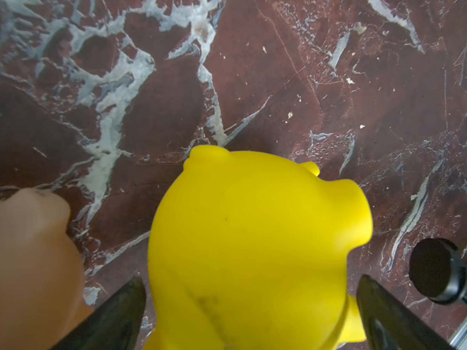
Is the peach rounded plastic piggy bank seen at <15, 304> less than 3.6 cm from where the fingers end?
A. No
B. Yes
A.
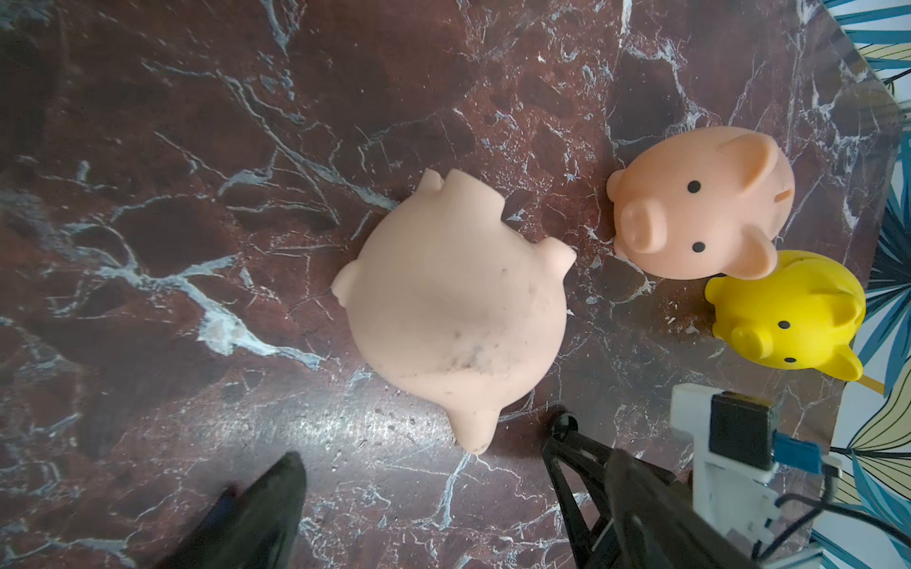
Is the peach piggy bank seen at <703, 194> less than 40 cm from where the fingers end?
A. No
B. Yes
B.
